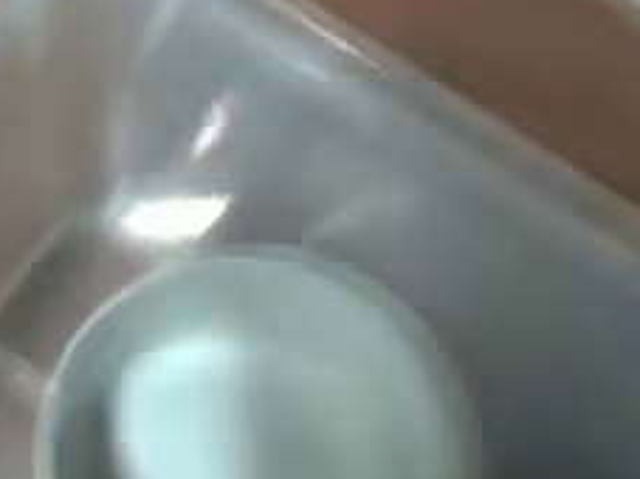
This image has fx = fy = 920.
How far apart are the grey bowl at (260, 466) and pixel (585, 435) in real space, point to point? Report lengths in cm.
about 9.8 centimeters
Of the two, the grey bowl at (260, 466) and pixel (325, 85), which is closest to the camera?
pixel (325, 85)
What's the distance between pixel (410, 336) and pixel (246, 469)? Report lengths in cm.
about 7.1 centimeters
